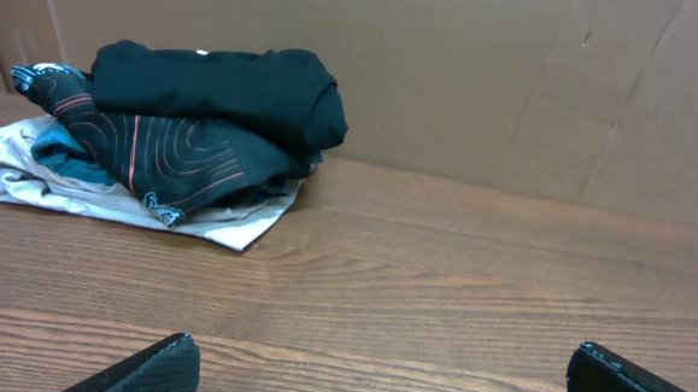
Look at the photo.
Forward gap along the approach axis between gripper tips and the blue fabric at x=60, y=154? Reply in plain English. -> The approach-axis offset between the TCP and the blue fabric at x=60, y=154 is 0.265 m.
Find the left/right offset of the blue fabric at x=60, y=154 relative to the tips of the gripper. Reply in plain English. -> I need to move sideways to line up with the blue fabric at x=60, y=154, and the move is 0.292 m left.
lateral delta fingertips to the cloth at x=269, y=91
Reply in plain English. -> The left/right displacement of the cloth at x=269, y=91 relative to the tool tip is 0.116 m left.
Along the tool's pointing axis, how far past the tip is the cloth at x=269, y=91? Reply in plain English. -> Along the gripper's pointing direction, the cloth at x=269, y=91 lies ahead of the fingertips by 0.329 m.
how far is the cloth at x=269, y=91 off the gripper line vertically in the hand cam
Reply in plain English. -> Measured in the wrist cam image, the cloth at x=269, y=91's vertical distance from the end effector's aim line is 0.016 m up.
